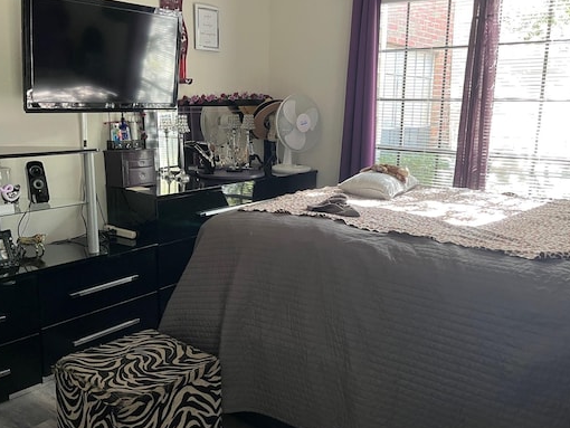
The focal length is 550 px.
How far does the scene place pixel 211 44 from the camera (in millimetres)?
3997

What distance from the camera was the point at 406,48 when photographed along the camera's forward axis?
3.99m

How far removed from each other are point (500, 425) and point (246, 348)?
3.05 feet

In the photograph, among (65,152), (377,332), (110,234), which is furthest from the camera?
(110,234)

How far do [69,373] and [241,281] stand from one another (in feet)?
2.29

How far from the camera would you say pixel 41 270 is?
2556mm

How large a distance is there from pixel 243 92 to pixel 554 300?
3235mm

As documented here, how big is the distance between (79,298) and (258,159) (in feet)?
6.65

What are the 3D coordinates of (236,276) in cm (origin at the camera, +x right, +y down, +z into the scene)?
(-19, 25, 217)

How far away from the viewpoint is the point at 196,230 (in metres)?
3.35

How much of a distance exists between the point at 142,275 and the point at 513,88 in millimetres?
2599

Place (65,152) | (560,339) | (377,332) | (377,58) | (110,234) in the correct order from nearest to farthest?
(560,339) < (377,332) < (65,152) < (110,234) < (377,58)

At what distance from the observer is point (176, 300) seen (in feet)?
7.69

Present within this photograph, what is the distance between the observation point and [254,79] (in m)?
4.47

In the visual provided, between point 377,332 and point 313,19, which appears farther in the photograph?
point 313,19

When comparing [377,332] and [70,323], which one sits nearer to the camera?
[377,332]

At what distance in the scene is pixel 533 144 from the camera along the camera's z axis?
11.7 ft

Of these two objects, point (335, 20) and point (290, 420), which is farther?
point (335, 20)

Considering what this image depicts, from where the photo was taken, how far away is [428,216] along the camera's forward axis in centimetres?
242

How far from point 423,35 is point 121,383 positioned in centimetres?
316

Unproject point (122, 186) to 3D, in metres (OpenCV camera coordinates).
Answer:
(-0.97, -0.17, 3.26)

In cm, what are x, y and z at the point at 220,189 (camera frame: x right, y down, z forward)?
(-40, -15, 344)

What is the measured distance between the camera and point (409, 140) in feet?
13.4
